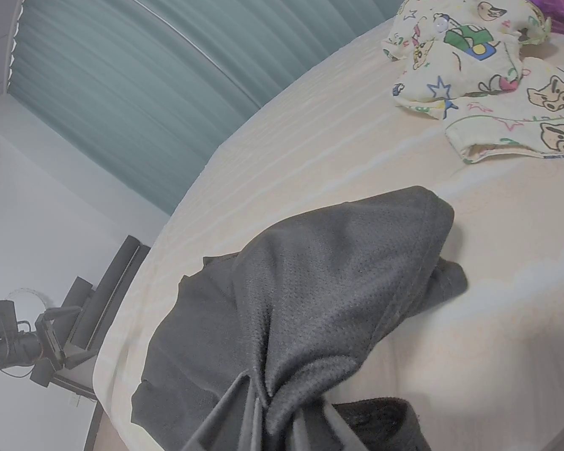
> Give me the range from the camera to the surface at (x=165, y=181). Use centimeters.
203.6 centimetres
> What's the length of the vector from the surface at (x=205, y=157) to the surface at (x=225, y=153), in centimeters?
101.9 centimetres
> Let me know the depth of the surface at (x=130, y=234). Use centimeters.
196.9 centimetres
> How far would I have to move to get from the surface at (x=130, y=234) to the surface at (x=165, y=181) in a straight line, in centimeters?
67.1 centimetres
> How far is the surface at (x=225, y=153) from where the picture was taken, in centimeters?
93.4 centimetres
